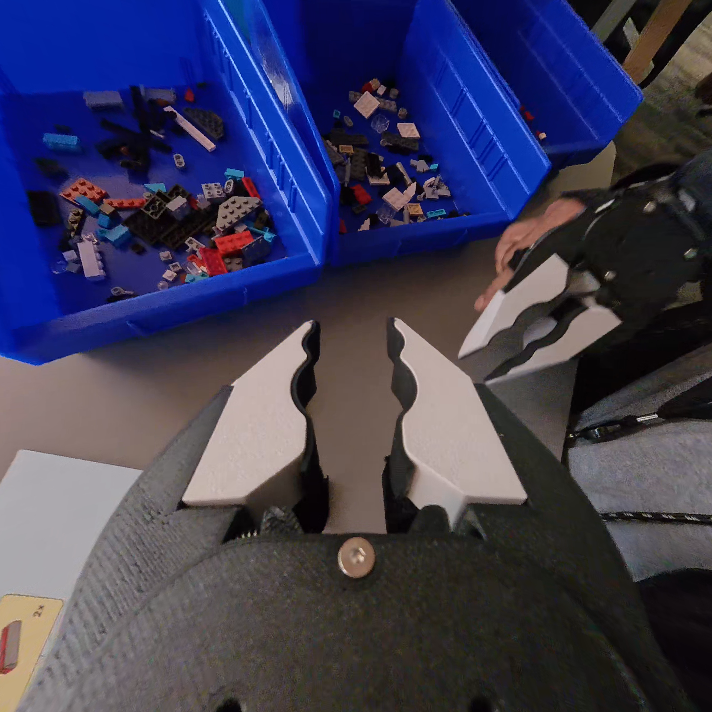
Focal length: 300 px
Input: Would you say the point at (466, 458) sits under 20 centimeters away from the camera? Answer in JSON.
Output: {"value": true}
Input: How far into the scene is the point at (666, 581), counting from the camera, in centimetres? Answer in JSON.
Output: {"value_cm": 19.9}
Input: Estimate the true distance between the point at (466, 458) and the point at (666, 581). Use centimetres. Answer in JSON.
Output: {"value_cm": 25.5}
